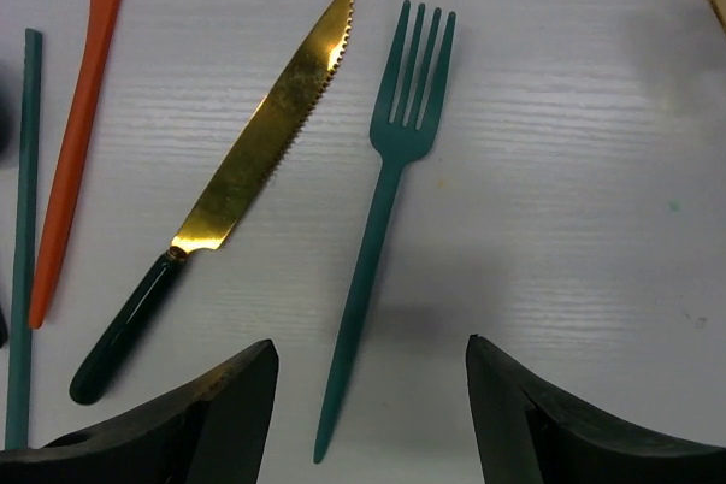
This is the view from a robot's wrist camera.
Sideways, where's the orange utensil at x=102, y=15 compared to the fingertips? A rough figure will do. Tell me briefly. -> Just about 9 cm to the left.
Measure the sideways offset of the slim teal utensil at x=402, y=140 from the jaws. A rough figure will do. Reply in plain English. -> Roughly 1 cm to the right for the slim teal utensil at x=402, y=140.
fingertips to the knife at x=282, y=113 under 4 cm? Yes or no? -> No
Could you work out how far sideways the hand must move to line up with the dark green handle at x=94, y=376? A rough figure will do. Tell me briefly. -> From here, 12 cm to the left.
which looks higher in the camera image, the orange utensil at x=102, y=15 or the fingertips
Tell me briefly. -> The orange utensil at x=102, y=15 is higher in the camera image.
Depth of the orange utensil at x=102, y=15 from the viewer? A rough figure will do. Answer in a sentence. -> It's about 17 cm away.
